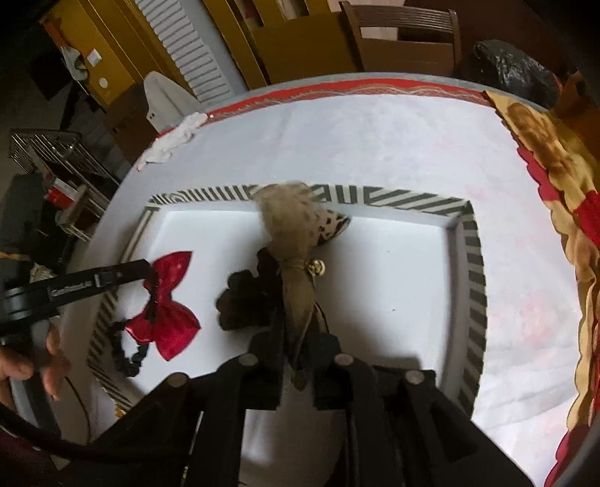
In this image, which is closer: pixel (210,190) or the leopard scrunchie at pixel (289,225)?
The leopard scrunchie at pixel (289,225).

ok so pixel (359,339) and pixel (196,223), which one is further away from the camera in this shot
Pixel (196,223).

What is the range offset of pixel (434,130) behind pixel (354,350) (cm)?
Around 7.0 cm.

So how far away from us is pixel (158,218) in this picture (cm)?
Around 25.6 cm.

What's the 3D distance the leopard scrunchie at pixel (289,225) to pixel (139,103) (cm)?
Around 106.3 cm.

